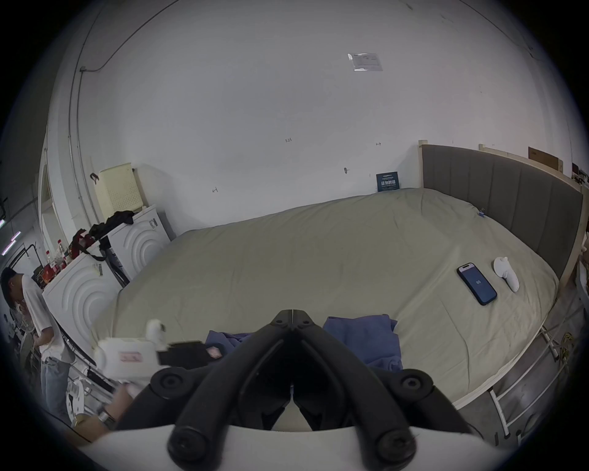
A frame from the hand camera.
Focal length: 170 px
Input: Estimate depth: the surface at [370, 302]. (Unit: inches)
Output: About 15.2in.
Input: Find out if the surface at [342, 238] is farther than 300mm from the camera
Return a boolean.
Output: True
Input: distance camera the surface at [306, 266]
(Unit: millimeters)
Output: That's 574mm.
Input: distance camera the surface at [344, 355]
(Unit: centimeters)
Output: The depth is 5.9cm.
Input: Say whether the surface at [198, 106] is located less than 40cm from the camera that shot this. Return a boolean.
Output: False
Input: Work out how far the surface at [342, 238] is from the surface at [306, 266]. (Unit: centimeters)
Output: Best guess: 19.7cm.
